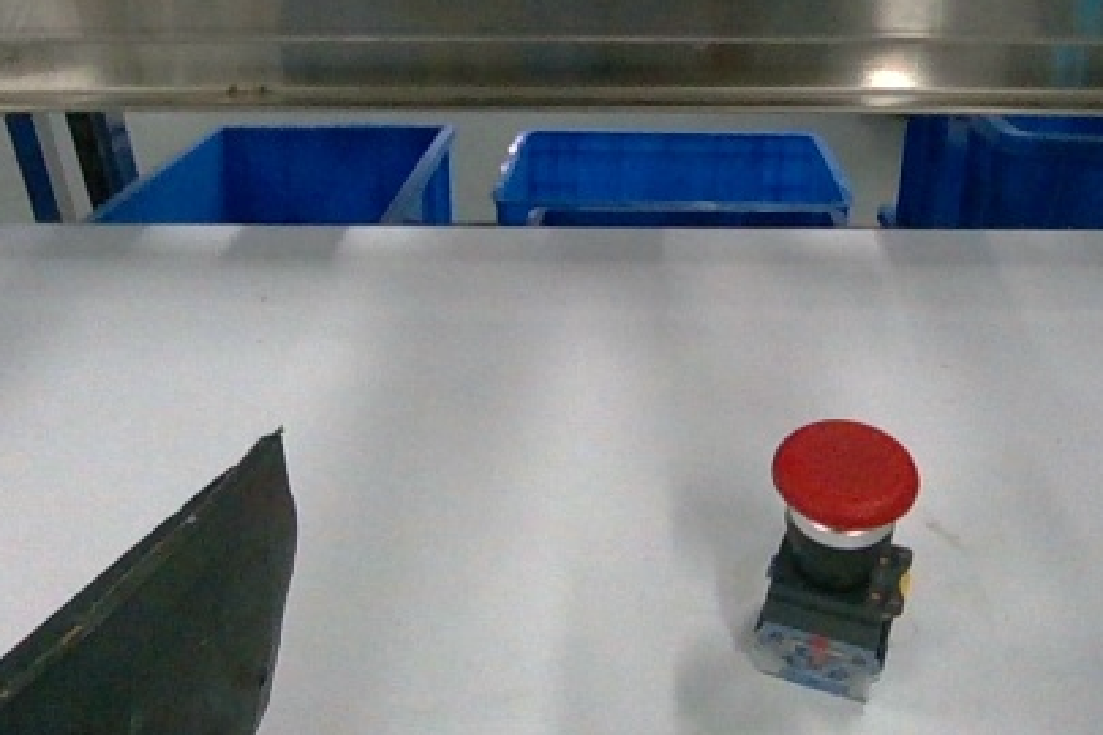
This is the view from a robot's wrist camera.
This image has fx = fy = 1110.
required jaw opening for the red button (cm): 4
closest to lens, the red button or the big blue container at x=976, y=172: red button
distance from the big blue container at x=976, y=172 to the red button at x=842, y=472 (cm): 59
